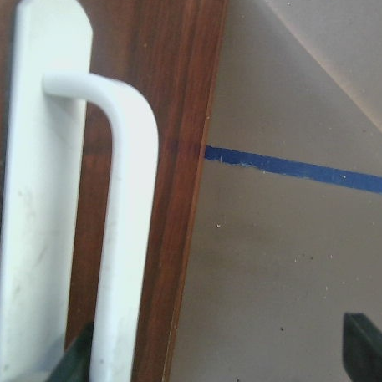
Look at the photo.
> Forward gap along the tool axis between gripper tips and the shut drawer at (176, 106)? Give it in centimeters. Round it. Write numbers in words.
Six centimetres.
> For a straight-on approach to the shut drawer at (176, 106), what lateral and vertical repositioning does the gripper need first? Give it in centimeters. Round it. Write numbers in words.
Two centimetres to the left, nine centimetres up.
